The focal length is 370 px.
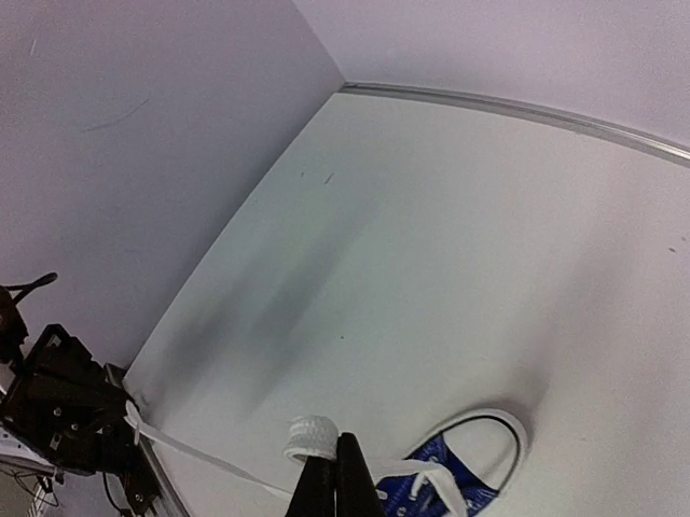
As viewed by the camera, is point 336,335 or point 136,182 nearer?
point 336,335

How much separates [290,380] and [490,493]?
26.1cm

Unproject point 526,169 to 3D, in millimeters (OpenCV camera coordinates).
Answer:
(231, -110, 404)

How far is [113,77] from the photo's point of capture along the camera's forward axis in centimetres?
45.3

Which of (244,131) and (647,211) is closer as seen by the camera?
(647,211)

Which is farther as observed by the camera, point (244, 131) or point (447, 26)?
point (244, 131)

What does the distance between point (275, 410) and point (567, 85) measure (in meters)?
0.557

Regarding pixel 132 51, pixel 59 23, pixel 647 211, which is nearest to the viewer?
pixel 647 211

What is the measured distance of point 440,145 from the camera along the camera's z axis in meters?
0.491

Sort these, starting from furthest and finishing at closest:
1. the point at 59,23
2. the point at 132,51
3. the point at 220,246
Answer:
1. the point at 220,246
2. the point at 132,51
3. the point at 59,23

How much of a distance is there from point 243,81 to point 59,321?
53.9 centimetres

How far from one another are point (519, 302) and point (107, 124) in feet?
1.998

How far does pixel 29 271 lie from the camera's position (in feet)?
1.494

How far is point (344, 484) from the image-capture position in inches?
2.71

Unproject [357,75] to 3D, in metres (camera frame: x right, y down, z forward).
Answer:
(0.041, -0.372, 0.687)

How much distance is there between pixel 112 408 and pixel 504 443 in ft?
1.056

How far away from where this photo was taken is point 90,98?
44.0 cm

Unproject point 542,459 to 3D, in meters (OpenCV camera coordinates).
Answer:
(0.180, 0.174, 0.258)

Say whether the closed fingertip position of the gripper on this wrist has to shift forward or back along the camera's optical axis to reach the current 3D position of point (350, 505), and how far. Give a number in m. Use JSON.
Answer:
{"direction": "back", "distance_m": 0.032}

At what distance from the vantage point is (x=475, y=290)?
369mm

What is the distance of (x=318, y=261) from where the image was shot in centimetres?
49.9

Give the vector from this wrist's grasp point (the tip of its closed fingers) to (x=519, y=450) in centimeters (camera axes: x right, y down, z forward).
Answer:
(15.9, 11.8, 17.8)

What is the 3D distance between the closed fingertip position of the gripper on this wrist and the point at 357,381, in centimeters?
30.5

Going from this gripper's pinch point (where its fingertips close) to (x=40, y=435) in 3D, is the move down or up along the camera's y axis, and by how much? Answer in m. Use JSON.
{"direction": "down", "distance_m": 0.086}

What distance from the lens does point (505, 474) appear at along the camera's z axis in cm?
26.8

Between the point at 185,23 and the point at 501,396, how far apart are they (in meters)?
0.682

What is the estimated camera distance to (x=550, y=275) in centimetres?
33.4
